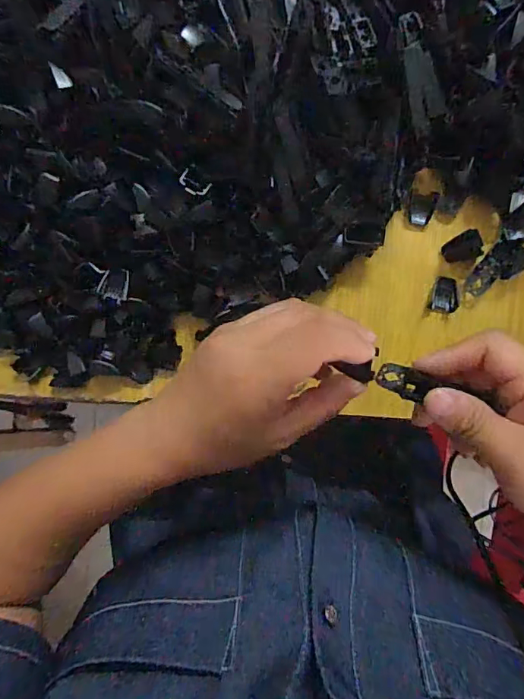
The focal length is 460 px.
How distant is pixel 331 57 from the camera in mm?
286

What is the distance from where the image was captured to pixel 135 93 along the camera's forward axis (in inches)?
11.47

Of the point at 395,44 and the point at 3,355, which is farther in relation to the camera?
the point at 3,355

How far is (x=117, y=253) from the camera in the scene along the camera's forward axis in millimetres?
304

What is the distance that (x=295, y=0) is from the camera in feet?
0.976

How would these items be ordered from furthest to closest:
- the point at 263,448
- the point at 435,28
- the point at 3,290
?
the point at 3,290 > the point at 435,28 > the point at 263,448

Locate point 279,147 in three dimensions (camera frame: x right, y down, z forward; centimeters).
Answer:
(1.1, -12.9, 29.5)

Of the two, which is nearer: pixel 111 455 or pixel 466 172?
pixel 111 455

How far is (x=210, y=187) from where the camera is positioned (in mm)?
301

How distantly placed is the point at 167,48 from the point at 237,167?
3.29 inches

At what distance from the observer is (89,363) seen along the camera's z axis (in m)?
0.320

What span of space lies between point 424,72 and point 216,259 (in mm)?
172

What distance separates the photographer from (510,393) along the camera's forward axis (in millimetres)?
224

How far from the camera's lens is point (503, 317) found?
0.317 metres

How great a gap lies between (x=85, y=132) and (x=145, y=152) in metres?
0.040

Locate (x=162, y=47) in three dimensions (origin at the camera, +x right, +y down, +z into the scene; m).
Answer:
(-0.062, -0.189, 0.290)

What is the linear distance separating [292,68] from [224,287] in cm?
14.1

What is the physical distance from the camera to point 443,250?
1.034 feet

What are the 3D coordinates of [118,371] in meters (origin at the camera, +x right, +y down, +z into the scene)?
(-0.100, 0.015, 0.325)

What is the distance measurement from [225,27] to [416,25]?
118 millimetres

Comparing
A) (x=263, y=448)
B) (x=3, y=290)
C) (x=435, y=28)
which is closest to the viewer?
(x=263, y=448)

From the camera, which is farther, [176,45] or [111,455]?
[176,45]

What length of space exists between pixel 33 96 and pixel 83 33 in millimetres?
50
